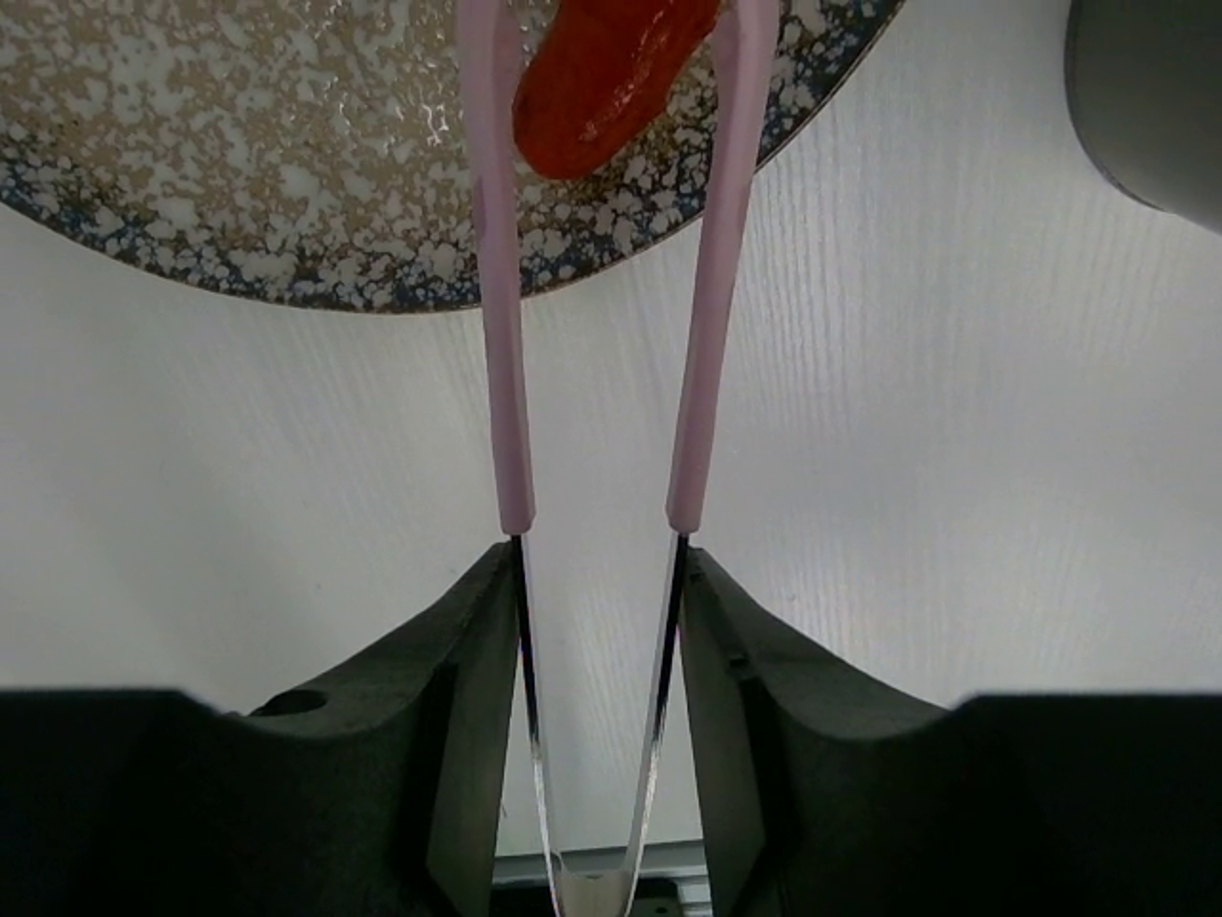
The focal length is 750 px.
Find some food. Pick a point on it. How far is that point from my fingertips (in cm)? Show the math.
Where the fingertips would meet: pixel (604, 562), depth ~ 14.9 cm
Food: pixel (608, 62), depth ~ 14.9 cm
Ahead = object depth - fingertip depth = 14.9 - 14.9 = 0.0 cm
Right of the fingertips ~ 0.1 cm
Down from the fingertips ~ -10.1 cm
Straight-line distance = sqrt(ahead**2 + right**2 + down**2) = sqrt(0.0**2 + 0.1**2 + (-10.1)**2) = 10.1 cm
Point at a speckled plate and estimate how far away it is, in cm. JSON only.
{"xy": [243, 148], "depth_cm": 18.2}
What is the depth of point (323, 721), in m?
0.063
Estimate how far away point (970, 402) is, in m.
0.230
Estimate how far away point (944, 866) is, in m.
0.041
